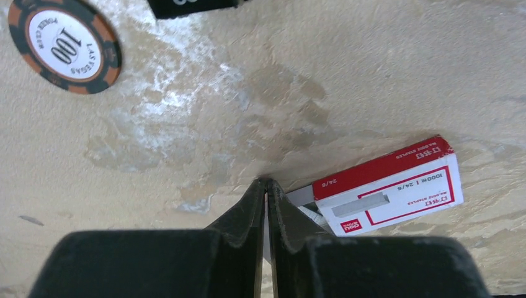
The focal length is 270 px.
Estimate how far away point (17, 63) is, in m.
0.112
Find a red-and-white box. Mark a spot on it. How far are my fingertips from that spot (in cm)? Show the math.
Where the fingertips would meet: pixel (264, 200), depth ≈ 14.8 cm
Red-and-white box: pixel (402, 186), depth ≈ 13.0 cm
Forward = object depth - fingertip depth = 13.0 - 14.8 = -1.8 cm
Right of the fingertips ≈ 6.7 cm
Down from the fingertips ≈ -1.0 cm
Total distance = √(forward² + right² + down²) = √((-1.8)² + 6.7² + (-1.0)²) = 7.0 cm
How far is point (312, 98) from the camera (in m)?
0.119
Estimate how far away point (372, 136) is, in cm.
13.1
